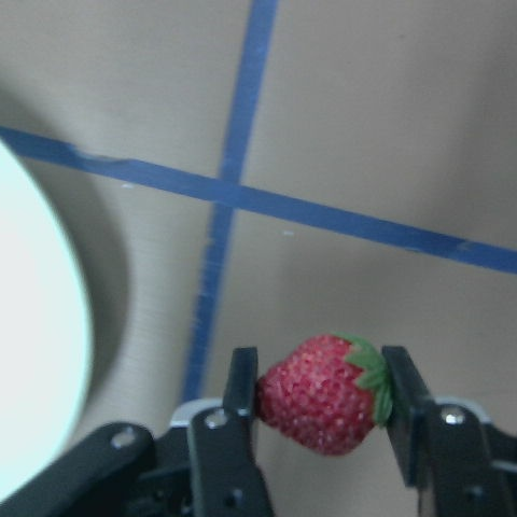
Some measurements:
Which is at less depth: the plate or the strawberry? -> the strawberry
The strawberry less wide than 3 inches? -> yes
